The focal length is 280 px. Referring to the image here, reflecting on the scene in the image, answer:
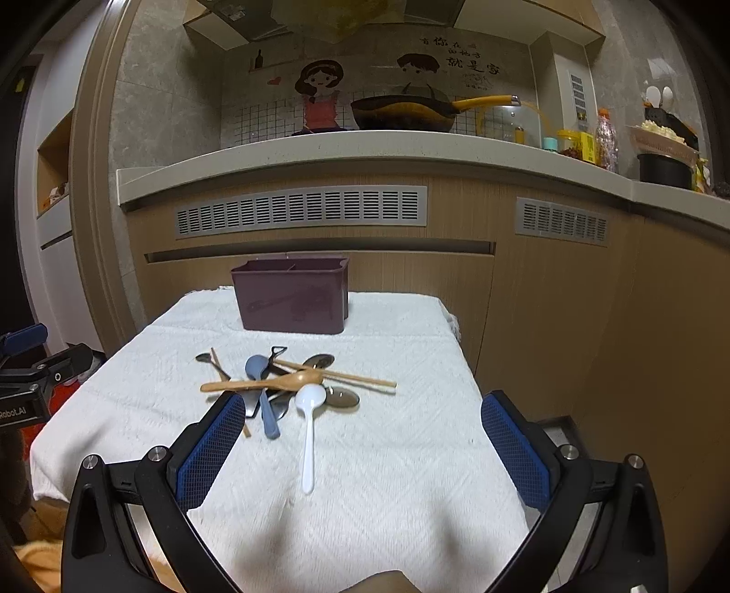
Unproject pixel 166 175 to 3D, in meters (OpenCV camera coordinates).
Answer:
(-0.461, -0.314, 0.483)

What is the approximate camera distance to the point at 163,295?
64.2cm

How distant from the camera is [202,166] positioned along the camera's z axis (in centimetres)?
47.6

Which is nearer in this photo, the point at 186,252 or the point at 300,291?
the point at 300,291

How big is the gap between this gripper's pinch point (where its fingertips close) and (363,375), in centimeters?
22.1

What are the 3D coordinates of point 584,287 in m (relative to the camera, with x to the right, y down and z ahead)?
(0.544, -0.056, 0.534)

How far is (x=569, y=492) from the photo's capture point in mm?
46

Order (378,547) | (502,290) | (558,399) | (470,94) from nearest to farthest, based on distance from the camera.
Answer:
(378,547) → (502,290) → (558,399) → (470,94)

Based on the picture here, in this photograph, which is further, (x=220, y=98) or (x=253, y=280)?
(x=220, y=98)

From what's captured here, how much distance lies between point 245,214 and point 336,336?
34.3 centimetres

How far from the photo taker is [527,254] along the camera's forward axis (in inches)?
20.71

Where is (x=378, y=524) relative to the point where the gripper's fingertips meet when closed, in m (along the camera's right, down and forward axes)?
(0.010, 0.126, 0.038)

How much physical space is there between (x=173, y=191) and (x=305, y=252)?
383 millimetres

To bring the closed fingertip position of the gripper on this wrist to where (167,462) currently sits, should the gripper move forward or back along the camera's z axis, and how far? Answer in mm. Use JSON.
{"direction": "back", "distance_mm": 70}

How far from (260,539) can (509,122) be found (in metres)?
1.335

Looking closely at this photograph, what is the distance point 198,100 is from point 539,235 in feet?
4.064

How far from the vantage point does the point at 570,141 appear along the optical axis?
58.6 cm

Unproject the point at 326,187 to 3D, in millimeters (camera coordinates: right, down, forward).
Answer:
(-73, -239, 512)

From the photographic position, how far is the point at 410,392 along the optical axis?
1.021 ft

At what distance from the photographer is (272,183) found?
1.684 ft

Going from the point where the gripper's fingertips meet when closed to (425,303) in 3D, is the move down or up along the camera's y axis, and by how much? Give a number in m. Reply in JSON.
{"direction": "up", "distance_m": 0.050}

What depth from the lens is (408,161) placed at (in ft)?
1.577

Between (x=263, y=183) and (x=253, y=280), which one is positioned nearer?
(x=253, y=280)

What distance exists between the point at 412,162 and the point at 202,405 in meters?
0.527

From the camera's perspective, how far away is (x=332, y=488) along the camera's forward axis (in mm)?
199

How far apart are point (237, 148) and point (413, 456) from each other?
0.597m

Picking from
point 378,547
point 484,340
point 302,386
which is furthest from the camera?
point 484,340
